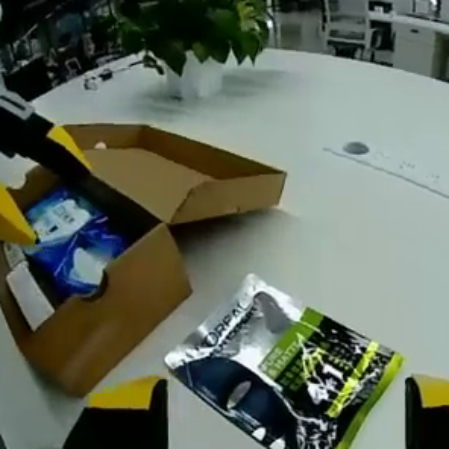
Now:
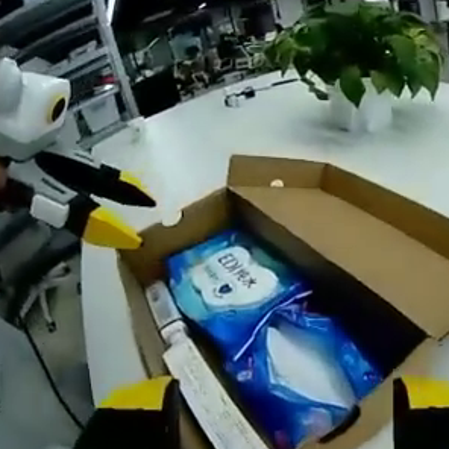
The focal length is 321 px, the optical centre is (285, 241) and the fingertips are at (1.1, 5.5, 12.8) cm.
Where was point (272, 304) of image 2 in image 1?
[80, 230]
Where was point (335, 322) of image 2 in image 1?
[122, 237]
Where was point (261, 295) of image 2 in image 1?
[75, 226]
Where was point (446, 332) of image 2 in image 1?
[181, 221]
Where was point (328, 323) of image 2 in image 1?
[116, 239]
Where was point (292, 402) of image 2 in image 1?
[78, 286]
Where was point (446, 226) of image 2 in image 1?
[208, 152]
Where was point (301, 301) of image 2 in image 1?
[101, 226]
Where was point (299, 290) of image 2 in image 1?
[99, 218]
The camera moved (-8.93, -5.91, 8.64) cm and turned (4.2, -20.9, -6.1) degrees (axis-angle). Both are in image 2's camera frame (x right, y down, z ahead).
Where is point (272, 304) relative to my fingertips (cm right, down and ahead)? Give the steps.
Same point in image 1: (80, 230)
Lens distortion: too large to triangulate
Estimated depth ≈ 27.1 cm
Right of the camera = (x − centre x) × depth / focal length = (272 − 285) × 27.1 / 321 = -1.1 cm
Down from the camera = (y − centre y) × depth / focal length = (304 − 241) × 27.1 / 321 = 5.3 cm
Offset = (right, down, depth) − fingertips = (-1.1, 5.3, 27.1) − (1.1, 5.5, 12.8) = (-2.2, -0.2, 14.3) cm
Would closing now pinch that exact spot? no
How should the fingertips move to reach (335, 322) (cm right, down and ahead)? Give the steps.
Same point in image 1: (122, 237)
Lens distortion: too large to triangulate
Estimated depth ≈ 25.1 cm
Right of the camera ≈ 4.1 cm
Down from the camera ≈ 6.5 cm
Offset = (right, down, depth) − fingertips = (4.1, 6.5, 25.1) − (1.1, 5.5, 12.8) = (3.0, 1.0, 12.3) cm
Would closing now pinch that exact spot? no
